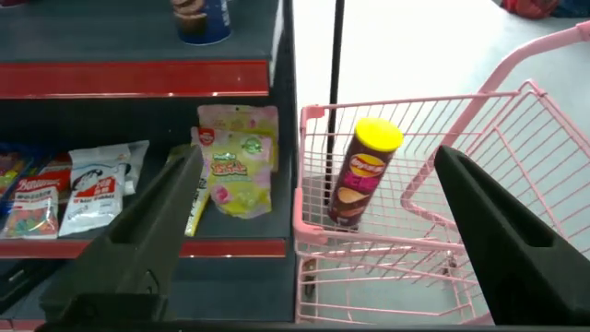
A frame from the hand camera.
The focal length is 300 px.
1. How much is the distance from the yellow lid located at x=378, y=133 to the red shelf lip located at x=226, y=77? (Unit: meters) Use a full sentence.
The segment joining the yellow lid located at x=378, y=133 and the red shelf lip located at x=226, y=77 has a length of 0.222 metres.
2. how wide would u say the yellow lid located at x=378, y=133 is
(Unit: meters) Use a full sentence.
A grasp on the yellow lid located at x=378, y=133 requires a jaw opening of about 0.067 metres.
